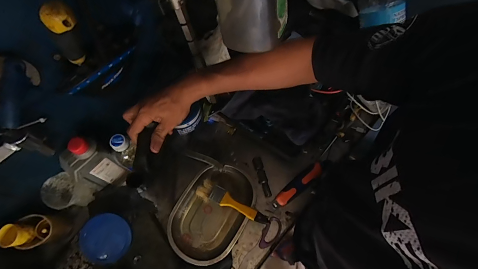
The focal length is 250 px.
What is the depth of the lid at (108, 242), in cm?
54.0
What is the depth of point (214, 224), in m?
0.557
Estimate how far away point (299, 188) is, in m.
0.570
